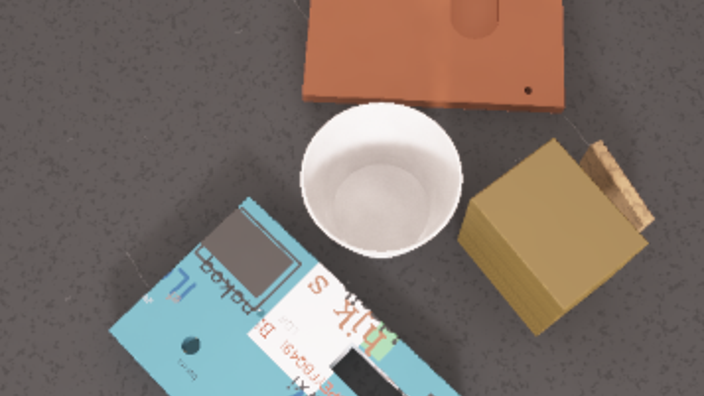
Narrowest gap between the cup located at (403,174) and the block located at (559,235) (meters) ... 0.005
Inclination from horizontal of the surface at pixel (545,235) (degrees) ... 0
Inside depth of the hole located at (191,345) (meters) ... 0.010
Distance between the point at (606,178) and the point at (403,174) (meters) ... 0.110
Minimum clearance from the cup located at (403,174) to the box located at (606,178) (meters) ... 0.080
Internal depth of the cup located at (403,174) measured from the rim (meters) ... 0.053
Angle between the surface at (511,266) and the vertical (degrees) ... 0
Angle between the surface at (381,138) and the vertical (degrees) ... 13
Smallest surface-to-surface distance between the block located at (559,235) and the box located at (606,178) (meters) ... 0.024
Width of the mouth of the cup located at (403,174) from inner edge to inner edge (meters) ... 0.077
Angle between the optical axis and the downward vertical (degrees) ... 19
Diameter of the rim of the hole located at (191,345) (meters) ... 0.010
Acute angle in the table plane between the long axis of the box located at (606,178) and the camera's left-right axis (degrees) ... 62
